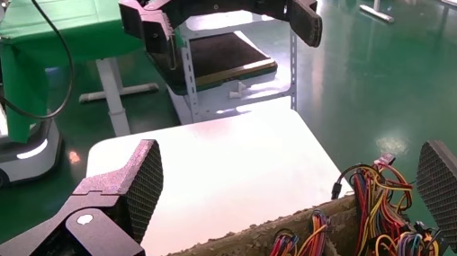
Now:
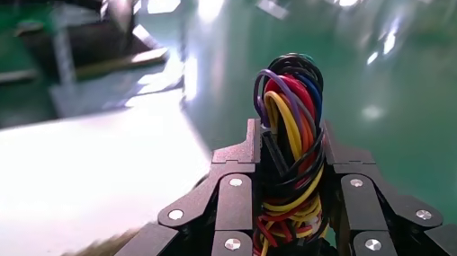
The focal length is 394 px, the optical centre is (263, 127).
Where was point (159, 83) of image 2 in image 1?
[271, 89]
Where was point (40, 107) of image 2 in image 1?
[164, 114]
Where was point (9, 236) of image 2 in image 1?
[160, 223]
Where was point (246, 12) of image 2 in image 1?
[347, 17]
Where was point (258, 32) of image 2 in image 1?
[362, 37]
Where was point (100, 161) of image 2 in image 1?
[230, 159]
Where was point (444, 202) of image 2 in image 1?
out of view
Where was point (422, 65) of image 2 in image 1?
out of view
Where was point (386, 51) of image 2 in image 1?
out of view
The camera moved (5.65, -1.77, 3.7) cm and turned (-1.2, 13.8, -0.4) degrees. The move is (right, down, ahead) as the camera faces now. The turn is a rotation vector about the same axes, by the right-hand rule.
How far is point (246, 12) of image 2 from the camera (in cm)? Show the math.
In image 1: (347, 17)
Lens distortion: small
With the camera's turn undone = (347, 17) rotated by (1.2, -13.8, 0.4) degrees = (252, 11)
Disparity in x = 252 - 246 = 6 px, too small to triangulate
Depth: about 345.8 cm
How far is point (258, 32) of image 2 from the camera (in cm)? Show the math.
In image 1: (362, 37)
Lens distortion: small
With the camera's turn undone = (362, 37) rotated by (1.2, -13.8, 0.4) degrees = (266, 31)
Disparity in x = 266 - 258 = 8 px, too small to triangulate
Depth: about 310.4 cm
